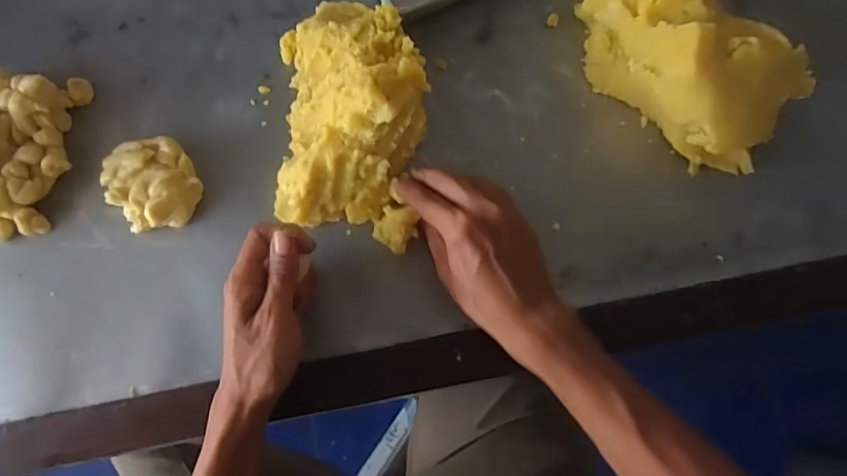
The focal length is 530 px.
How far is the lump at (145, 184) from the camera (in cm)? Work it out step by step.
Edges: (100, 184), (202, 184)
Physical span ≈ 8.6 cm
Apparent span = 202 - 100 = 102 px
Depth = focal length * physical span / apparent span = 530 * 8.6 / 102 = 44.7 cm
